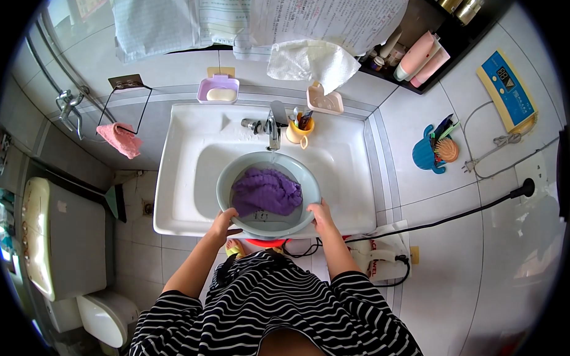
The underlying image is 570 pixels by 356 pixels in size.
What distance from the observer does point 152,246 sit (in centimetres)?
107.5

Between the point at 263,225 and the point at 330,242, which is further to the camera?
the point at 263,225

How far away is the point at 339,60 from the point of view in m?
0.314

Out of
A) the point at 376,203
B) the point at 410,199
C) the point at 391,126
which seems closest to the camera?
the point at 410,199

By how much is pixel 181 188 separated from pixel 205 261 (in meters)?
0.325

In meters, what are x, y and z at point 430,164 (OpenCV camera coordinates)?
(0.388, -0.033, 0.395)

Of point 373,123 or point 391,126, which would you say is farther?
point 373,123

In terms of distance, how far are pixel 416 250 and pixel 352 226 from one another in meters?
0.260

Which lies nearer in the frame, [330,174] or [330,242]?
[330,242]

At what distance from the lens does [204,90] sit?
501mm

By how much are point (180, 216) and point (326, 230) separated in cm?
46.9

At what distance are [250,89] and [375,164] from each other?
54.9 cm

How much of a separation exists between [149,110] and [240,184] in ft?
1.989

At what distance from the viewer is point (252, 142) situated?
703mm

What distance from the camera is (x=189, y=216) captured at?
568mm

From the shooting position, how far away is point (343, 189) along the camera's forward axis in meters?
0.723

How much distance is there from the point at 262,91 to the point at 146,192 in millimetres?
1301

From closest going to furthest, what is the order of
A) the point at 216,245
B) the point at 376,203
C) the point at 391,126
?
the point at 216,245 < the point at 391,126 < the point at 376,203

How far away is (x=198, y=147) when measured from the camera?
25.00 inches

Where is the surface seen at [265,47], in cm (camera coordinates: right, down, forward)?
(-3.5, -24.9, 29.7)

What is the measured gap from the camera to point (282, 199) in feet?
2.129

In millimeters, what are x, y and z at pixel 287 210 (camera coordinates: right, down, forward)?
(8, 111, 644)

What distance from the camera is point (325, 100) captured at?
1.900 ft
